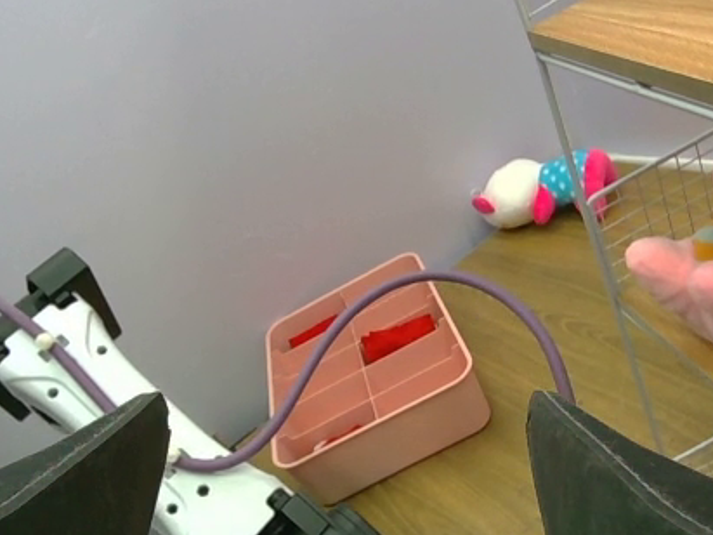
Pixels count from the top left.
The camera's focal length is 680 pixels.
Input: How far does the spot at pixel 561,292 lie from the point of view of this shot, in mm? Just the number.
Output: 847
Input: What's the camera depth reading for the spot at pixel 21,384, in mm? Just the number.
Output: 375
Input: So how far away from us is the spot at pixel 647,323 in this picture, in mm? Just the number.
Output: 381
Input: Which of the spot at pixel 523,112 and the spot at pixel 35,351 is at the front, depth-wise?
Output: spot at pixel 35,351
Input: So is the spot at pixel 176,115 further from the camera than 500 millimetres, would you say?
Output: yes
